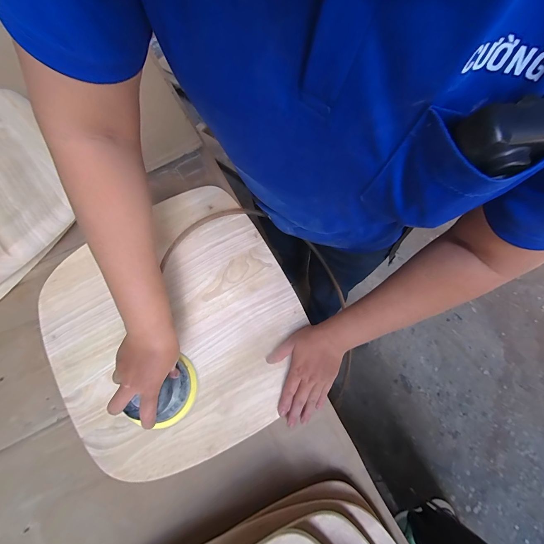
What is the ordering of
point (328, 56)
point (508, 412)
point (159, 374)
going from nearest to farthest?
point (328, 56), point (159, 374), point (508, 412)

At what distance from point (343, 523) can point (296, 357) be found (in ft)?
0.712

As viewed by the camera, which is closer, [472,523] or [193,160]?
[193,160]

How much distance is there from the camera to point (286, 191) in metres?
0.312

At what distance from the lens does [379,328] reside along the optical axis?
37.1 centimetres

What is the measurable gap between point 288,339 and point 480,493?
1235 mm

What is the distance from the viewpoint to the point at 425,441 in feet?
3.625

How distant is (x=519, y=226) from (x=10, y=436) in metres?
0.767

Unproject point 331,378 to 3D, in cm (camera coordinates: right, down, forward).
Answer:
(9.6, 17.2, 43.6)

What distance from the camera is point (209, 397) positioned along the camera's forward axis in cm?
44.6

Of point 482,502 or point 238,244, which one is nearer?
point 238,244

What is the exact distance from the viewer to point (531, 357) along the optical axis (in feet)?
4.190

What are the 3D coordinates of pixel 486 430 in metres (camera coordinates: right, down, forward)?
(0.888, 0.655, 1.116)

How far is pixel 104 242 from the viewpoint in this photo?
29.2 cm

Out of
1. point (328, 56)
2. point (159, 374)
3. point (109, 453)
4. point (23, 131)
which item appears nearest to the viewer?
point (328, 56)

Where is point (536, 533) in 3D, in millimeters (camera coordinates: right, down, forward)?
(985, 971, 1004)

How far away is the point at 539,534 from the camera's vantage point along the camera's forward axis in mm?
1004

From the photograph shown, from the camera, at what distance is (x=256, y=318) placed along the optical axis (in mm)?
473

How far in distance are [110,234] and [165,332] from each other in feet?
0.453

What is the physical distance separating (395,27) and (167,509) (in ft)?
2.088

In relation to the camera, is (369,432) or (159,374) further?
(369,432)

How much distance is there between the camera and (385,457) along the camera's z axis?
106.6cm

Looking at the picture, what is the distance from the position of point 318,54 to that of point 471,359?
1.439m
